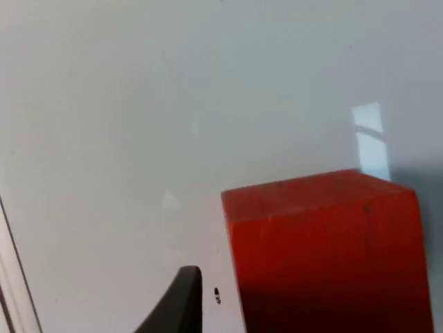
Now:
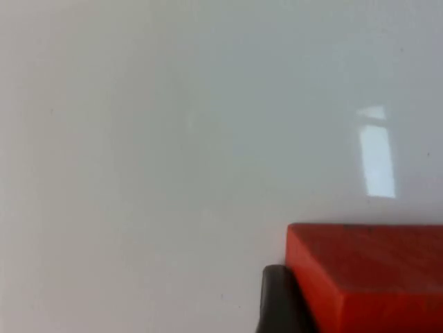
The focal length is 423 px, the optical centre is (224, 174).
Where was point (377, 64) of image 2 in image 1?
[336, 60]
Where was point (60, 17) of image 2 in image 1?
[83, 31]
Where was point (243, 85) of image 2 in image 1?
[229, 80]
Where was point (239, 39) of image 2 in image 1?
[225, 44]
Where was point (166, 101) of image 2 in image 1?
[168, 95]
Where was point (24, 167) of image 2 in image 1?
[57, 151]
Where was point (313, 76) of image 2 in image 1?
[285, 71]
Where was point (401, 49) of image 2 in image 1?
[355, 47]
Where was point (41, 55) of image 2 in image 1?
[69, 61]
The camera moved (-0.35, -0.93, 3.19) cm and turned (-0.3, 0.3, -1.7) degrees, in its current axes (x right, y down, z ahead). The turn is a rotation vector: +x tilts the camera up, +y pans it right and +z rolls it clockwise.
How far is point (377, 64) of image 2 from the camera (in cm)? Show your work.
In image 1: (336, 60)
Lens distortion: small
With the camera's turn undone = (336, 60) rotated by (0.3, -0.3, 1.7) degrees = (337, 61)
Parallax in x = 337 - 377 = -40 px
Pixels from centre = 337 - 224 = 113 px
Depth = (focal length × move right - pixels from centre × move ahead) / parallax = (423 × (-0.35) - 113 × 3.19) / (-40) = (-148.05 - 360.47) / (-40) = -508.52 / (-40) = 12.7 cm
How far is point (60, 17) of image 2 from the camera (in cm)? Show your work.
In image 1: (83, 31)
Lens distortion: small
With the camera's turn undone = (83, 31) rotated by (0.3, -0.3, 1.7) degrees = (85, 24)
Parallax in x = 85 - 60 = 25 px
Pixels from centre = 85 - 224 = -139 px
Depth = (focal length × move right - pixels from centre × move ahead) / parallax = (423 × (-0.35) - (-139) × 3.19) / 25 = (-148.05 - (-443.41)) / 25 = 295.36 / 25 = 11.8 cm
